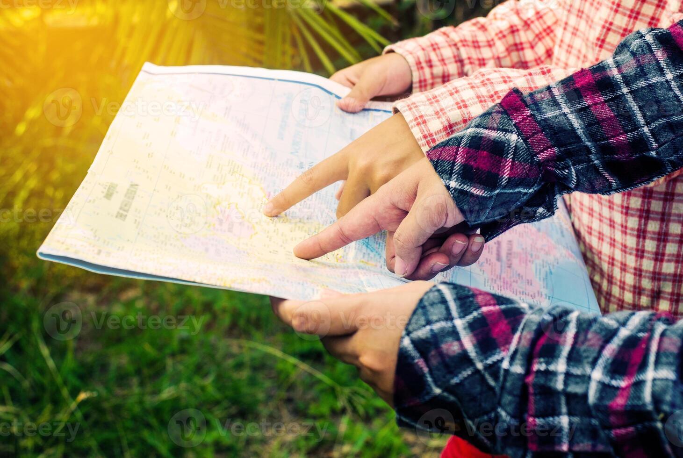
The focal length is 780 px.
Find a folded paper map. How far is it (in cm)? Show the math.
Pixel: (226, 182)
Opposite edges: (95, 161), (582, 264)
Size in the image = √((582 − 95)² + (264 − 161)²) = 498 px
Actual size ≈ 49.0 cm
Depth = focal length × actual size / size in the image = 780 × 49.0 / 498 = 76.7 cm
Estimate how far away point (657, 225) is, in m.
0.754
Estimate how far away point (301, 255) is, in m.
0.743
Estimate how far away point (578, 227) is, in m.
0.838
